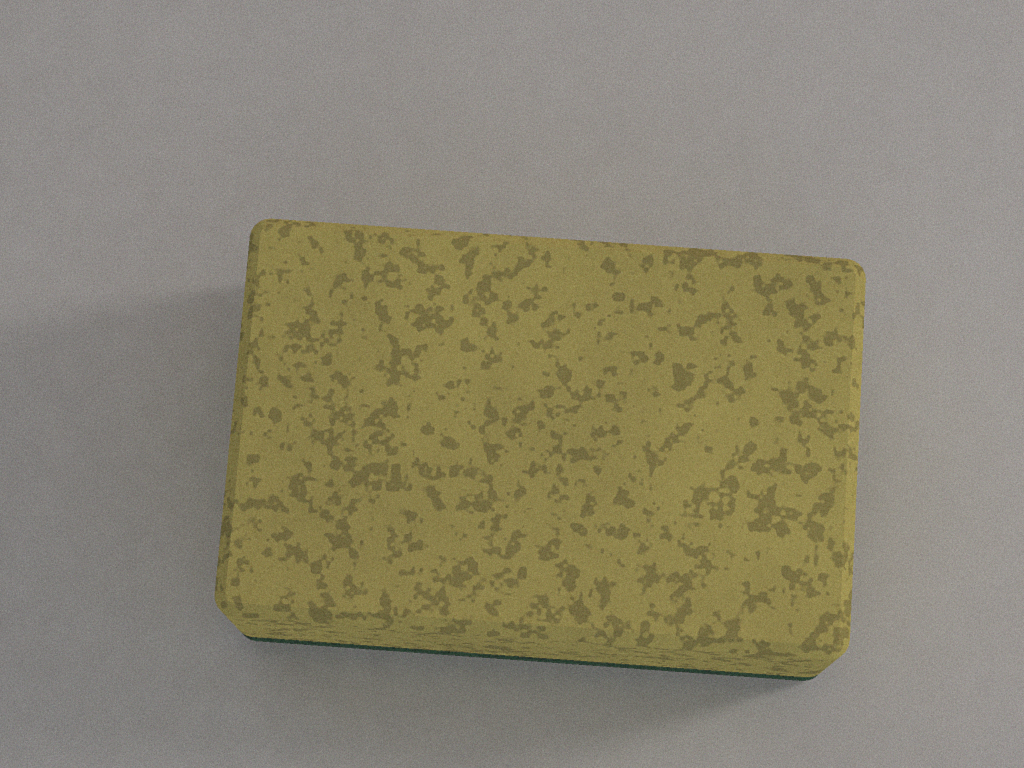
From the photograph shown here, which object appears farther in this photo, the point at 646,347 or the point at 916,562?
the point at 916,562

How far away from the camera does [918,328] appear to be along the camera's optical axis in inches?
17.88

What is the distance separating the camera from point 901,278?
456mm

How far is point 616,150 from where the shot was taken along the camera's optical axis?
1.514ft

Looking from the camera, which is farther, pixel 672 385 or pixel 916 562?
pixel 916 562

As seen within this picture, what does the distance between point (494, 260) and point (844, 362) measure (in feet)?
0.198

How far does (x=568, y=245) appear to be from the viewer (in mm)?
417

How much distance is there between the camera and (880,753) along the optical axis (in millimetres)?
438

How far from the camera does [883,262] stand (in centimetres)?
45.7

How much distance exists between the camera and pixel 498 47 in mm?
466

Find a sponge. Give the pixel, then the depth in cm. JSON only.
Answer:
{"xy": [544, 450], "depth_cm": 40.9}

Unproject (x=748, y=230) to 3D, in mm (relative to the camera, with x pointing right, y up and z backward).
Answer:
(43, 28, -458)

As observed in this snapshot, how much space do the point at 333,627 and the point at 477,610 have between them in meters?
0.025

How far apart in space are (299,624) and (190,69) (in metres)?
0.115

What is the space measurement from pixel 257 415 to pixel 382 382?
21 millimetres

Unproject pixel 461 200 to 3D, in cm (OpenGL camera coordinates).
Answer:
(-0.9, 3.4, -45.9)

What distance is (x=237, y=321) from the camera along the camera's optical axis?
45.5 centimetres

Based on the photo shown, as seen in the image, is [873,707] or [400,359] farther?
[873,707]
